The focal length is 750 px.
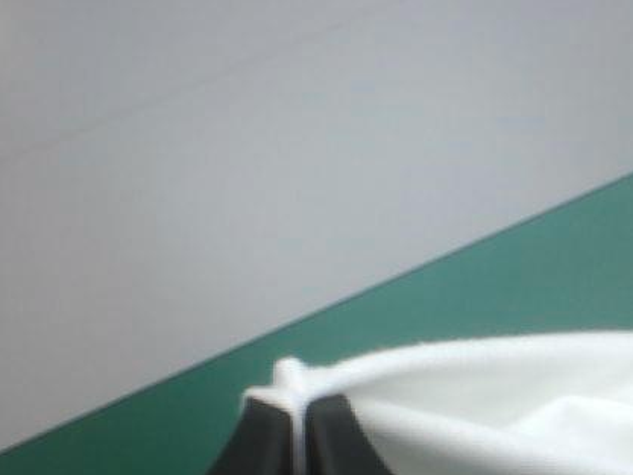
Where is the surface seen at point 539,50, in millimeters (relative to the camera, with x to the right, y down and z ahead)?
(216, -182, 743)

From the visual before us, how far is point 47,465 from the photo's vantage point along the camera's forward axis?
0.579 metres

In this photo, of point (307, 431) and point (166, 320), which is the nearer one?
point (307, 431)

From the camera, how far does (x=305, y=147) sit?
27.70 inches

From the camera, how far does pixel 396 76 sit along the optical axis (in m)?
0.738

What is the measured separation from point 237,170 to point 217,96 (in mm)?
93

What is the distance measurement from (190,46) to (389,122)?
21.7 cm

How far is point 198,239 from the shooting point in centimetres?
66.6

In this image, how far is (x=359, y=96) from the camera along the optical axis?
0.729m

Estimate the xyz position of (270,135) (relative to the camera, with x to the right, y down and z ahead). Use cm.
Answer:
(-4.3, -9.7, 71.2)

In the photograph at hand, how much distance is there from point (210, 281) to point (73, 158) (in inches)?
7.58

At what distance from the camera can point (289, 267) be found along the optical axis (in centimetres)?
64.6

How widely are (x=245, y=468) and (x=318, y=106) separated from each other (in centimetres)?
65.3

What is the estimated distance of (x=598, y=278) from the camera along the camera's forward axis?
607 millimetres

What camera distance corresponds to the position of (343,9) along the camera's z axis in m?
0.770

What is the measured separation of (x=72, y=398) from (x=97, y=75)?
325mm

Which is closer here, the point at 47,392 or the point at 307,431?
the point at 307,431

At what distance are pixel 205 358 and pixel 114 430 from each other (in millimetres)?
89

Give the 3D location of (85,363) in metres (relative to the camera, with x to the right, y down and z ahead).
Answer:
(-0.192, 0.105, 0.619)

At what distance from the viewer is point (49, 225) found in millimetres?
681
